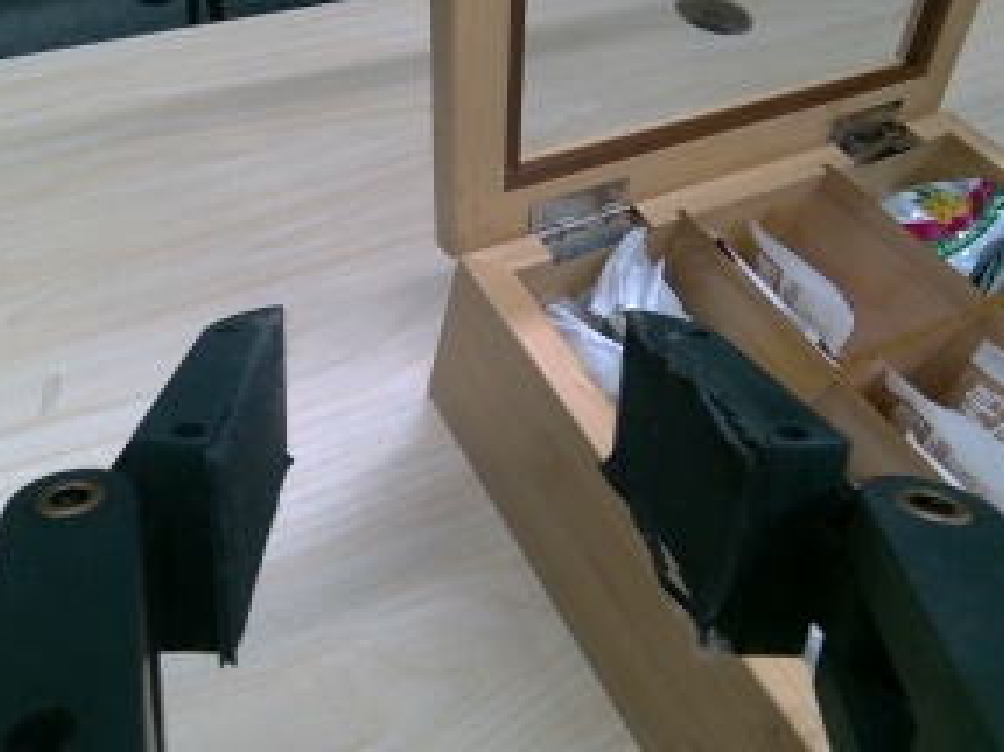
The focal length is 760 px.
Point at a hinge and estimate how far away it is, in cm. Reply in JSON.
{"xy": [585, 218], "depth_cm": 24.5}
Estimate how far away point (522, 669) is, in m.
0.23
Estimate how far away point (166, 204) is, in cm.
33.8
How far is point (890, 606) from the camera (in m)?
0.06
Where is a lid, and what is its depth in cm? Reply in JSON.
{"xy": [645, 71], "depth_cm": 44.0}
